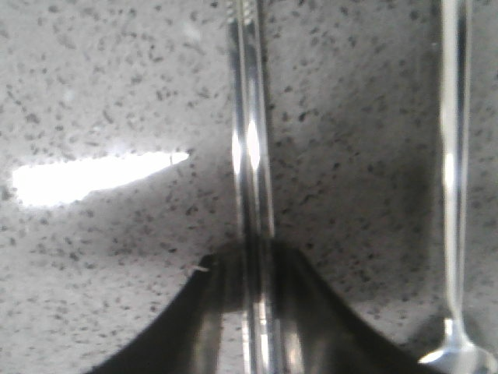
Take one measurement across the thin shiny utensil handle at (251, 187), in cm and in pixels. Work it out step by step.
Actual span ≈ 1.0 cm
Edges: (236, 188), (270, 186)
Apparent span = sqrt((270 - 236)^2 + (188 - 186)^2) = 34 px
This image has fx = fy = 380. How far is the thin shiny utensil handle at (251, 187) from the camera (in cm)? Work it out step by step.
Depth = focal length * actual span / apparent span = 380 * 1.0 / 34 = 11.2 cm
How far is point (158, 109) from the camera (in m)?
0.11
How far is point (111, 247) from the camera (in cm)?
12.1
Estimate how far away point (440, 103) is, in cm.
11.2
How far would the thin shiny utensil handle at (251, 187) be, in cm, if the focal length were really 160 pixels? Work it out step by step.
Depth = focal length * actual span / apparent span = 160 * 1.0 / 34 = 4.7 cm
